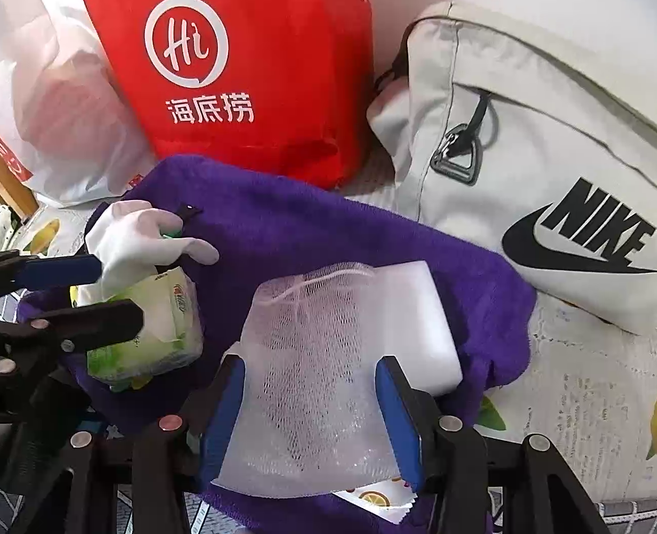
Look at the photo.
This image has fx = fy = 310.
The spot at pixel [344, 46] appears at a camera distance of 0.183 m.
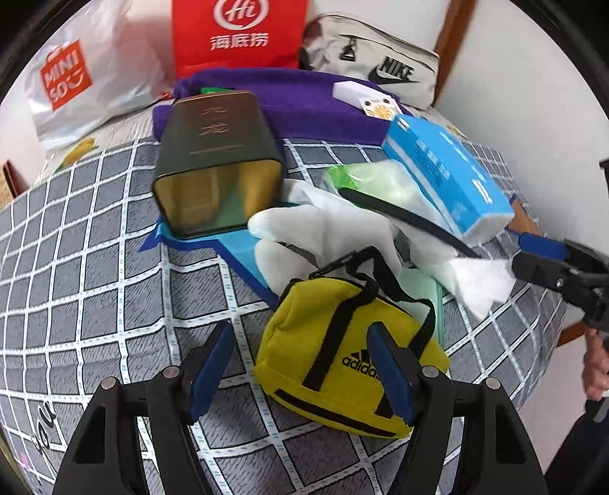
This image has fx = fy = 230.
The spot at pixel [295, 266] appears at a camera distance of 0.136 m.
